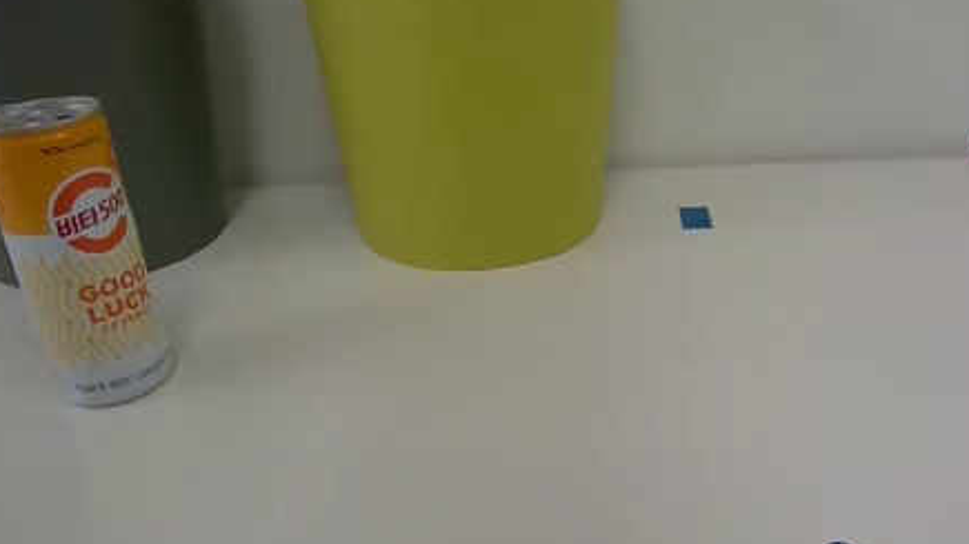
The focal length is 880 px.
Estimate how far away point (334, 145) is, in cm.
68.1
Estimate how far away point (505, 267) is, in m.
0.523
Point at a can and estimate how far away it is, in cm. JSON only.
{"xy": [56, 187], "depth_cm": 35.4}
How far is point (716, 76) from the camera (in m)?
0.643
